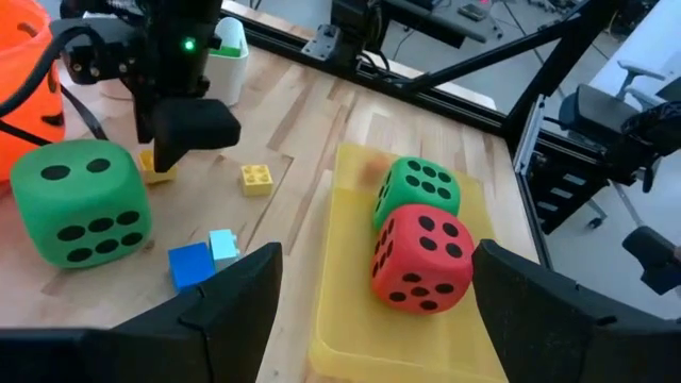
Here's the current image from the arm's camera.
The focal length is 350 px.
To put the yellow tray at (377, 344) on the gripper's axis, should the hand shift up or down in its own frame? down
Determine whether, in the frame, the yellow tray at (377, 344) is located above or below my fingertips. below
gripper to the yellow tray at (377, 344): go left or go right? right
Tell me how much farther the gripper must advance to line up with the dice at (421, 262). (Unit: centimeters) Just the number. 16.6
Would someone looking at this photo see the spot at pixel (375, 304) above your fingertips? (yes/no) no
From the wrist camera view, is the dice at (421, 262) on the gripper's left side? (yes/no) no
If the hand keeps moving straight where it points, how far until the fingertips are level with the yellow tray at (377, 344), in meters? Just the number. 0.159
